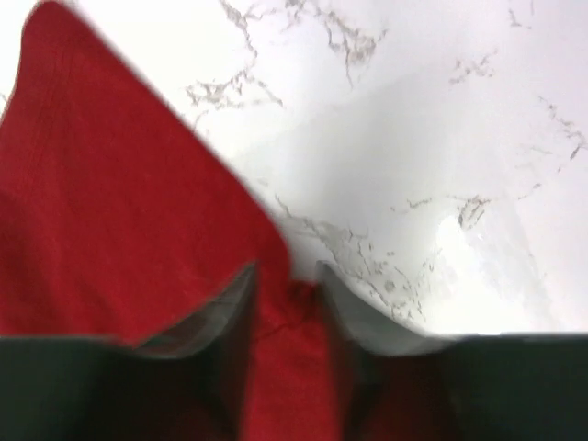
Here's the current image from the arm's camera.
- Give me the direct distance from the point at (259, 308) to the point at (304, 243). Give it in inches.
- 1.4 in
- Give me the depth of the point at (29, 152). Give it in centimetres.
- 18.4 cm
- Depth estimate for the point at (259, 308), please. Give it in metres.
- 0.162 m
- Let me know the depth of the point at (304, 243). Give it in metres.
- 0.154 m
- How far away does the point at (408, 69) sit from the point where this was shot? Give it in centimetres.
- 12.9 cm
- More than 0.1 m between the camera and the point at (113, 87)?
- yep
